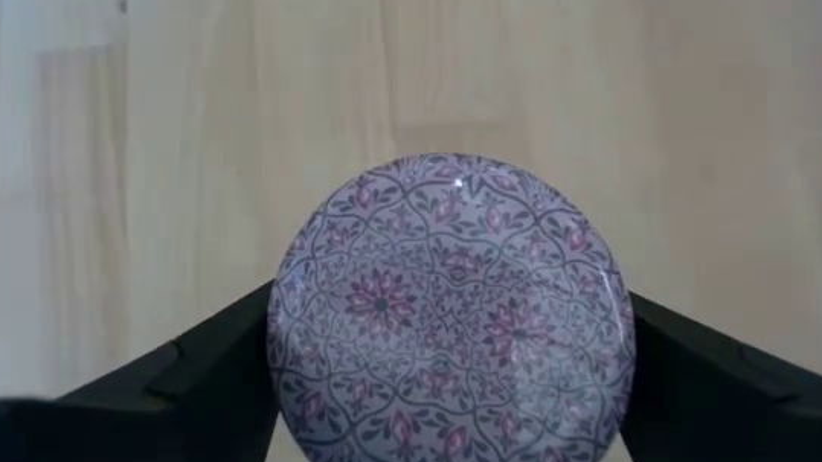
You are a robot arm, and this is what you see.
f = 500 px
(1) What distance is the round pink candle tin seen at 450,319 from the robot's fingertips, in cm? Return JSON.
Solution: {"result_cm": 3.1}
